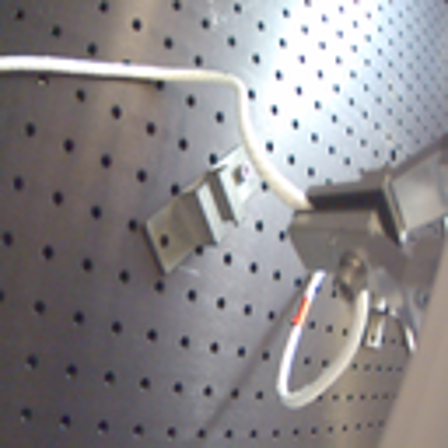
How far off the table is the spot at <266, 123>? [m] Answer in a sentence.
Its height is 0.000m.
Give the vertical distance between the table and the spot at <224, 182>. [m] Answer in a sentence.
It's 0.029m up.
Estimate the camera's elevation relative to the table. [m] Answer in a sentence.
The camera is at 0.223m.
